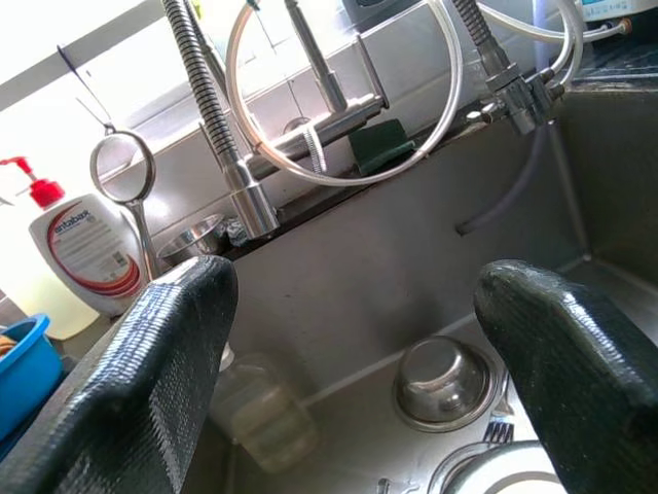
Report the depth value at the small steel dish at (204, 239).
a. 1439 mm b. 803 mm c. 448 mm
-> c
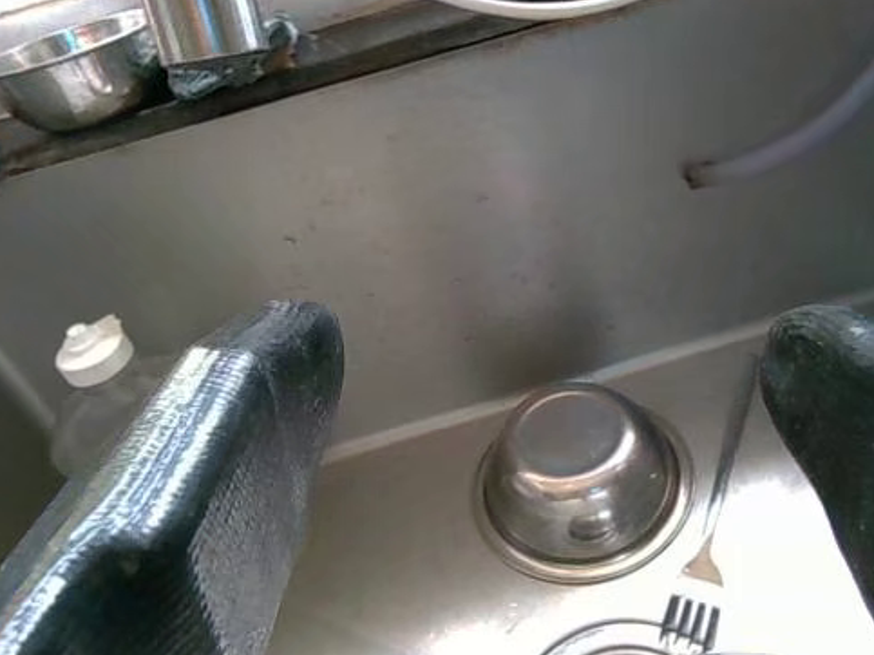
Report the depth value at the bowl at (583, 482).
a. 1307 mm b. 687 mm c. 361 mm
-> c
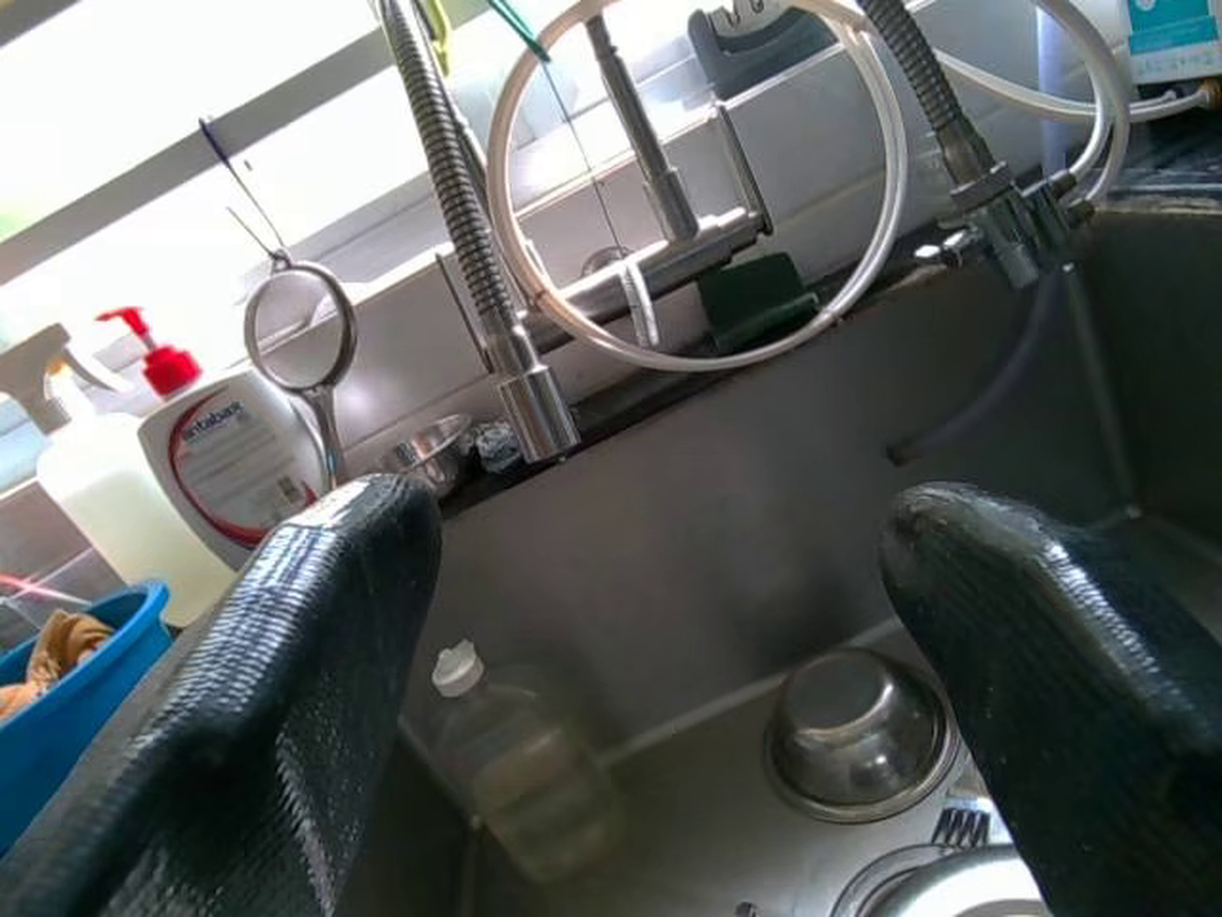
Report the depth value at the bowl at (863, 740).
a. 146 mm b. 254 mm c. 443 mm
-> c
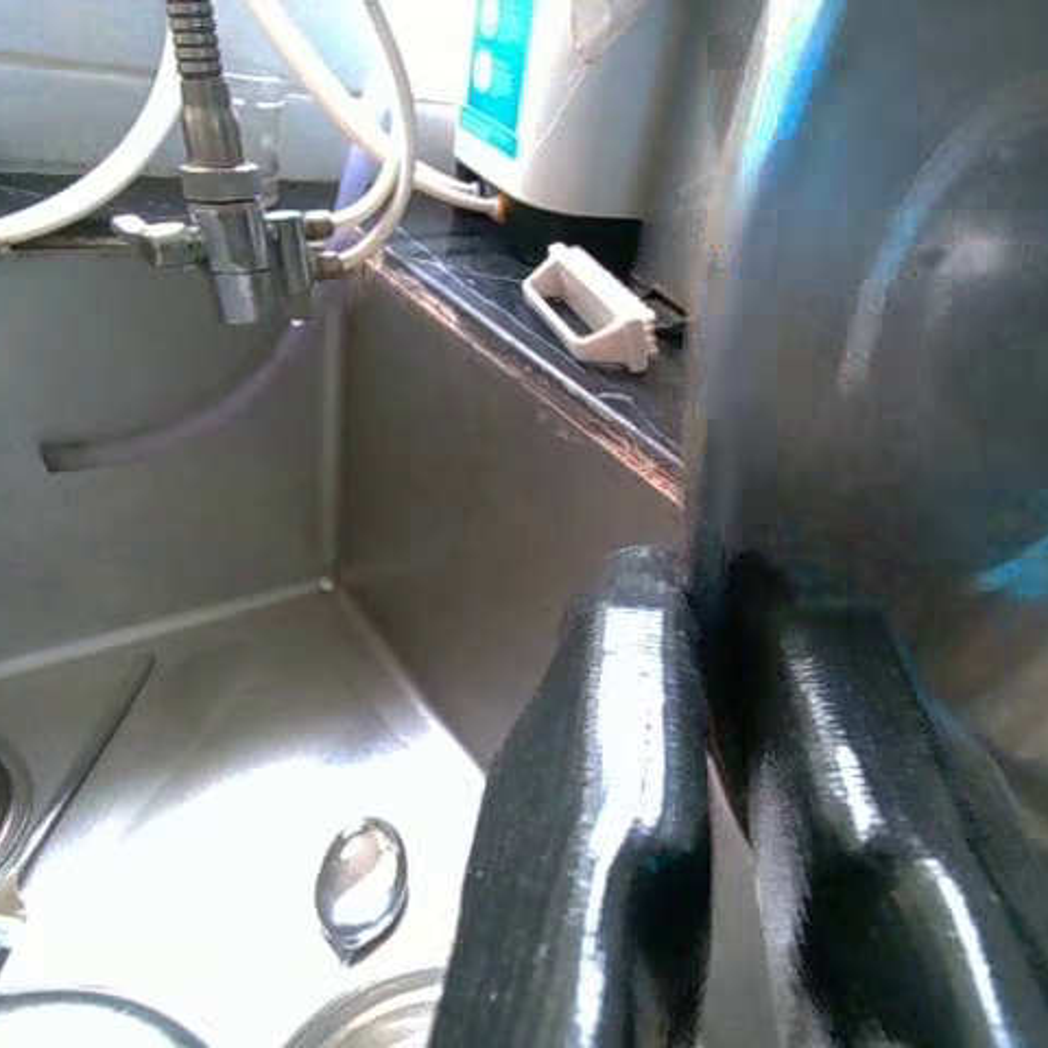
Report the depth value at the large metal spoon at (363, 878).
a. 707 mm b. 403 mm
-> b
